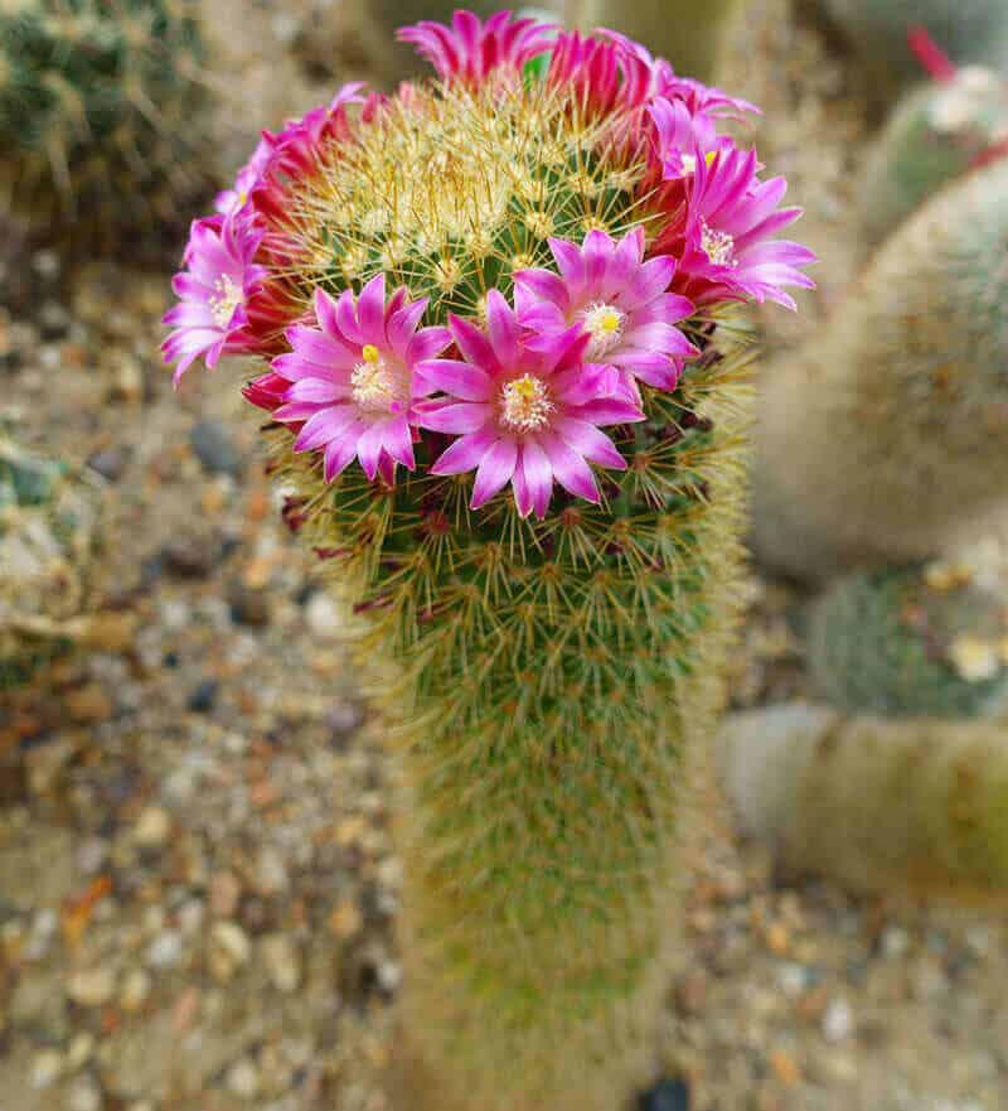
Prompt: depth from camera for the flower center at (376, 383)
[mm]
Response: 151

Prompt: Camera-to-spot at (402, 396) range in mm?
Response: 153

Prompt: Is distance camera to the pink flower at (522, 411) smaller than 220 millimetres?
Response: Yep

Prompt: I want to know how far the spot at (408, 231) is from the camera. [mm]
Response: 161

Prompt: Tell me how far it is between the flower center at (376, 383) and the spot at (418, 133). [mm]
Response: 39

